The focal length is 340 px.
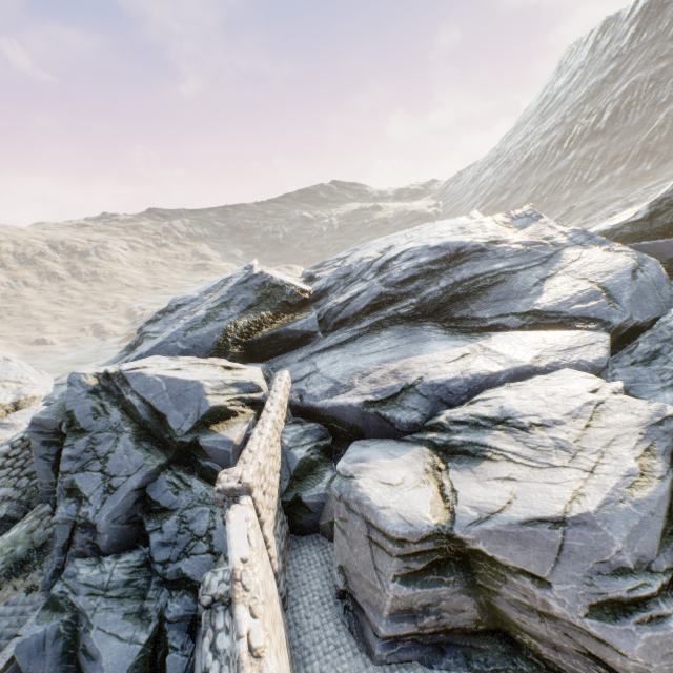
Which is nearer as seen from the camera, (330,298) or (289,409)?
(289,409)

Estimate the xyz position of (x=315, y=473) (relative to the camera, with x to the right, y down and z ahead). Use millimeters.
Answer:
(-578, 3871, 9492)

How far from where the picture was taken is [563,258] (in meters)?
13.6

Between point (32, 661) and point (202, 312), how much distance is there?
10637mm

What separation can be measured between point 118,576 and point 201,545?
178cm

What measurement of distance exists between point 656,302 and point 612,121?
8491 cm

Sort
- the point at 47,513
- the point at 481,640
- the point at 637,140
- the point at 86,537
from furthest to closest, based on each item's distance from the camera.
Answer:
the point at 637,140 > the point at 47,513 > the point at 86,537 > the point at 481,640

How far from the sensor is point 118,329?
76.8 meters

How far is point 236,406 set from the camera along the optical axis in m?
9.99

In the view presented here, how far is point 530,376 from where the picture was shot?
29.3 ft

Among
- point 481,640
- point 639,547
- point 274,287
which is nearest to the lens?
point 639,547

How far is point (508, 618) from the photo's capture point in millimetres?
5332

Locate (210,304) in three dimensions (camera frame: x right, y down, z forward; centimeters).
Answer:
(-549, -140, 1470)

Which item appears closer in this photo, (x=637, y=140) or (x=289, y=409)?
(x=289, y=409)

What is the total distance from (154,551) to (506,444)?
313 inches

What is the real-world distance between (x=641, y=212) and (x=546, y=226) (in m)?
6.08

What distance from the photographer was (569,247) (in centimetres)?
1393

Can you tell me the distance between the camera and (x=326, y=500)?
8570mm

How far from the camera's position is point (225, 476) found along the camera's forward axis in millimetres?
6465

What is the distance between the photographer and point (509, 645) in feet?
18.5

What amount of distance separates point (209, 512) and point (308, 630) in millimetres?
3304

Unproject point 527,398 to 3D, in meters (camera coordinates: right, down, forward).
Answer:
(4.33, 1.40, 7.64)
